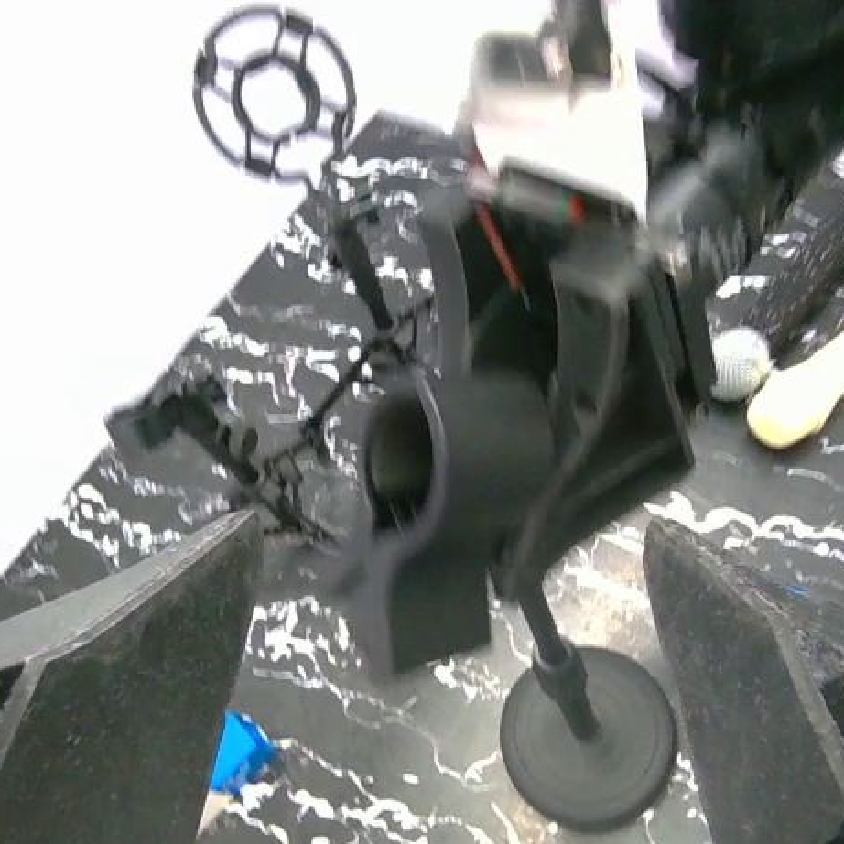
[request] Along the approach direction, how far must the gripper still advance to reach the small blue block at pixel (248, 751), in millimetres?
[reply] About 63 millimetres along the axis.
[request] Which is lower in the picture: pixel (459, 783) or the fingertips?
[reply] Pixel (459, 783) is lower in the picture.
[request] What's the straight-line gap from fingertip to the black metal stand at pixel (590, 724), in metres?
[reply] 0.323 metres, roughly.
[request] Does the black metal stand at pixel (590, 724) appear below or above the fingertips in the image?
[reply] In the image, the black metal stand at pixel (590, 724) is below the fingertips.
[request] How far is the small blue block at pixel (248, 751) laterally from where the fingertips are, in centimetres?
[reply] Estimate: 13.7 centimetres to the left.
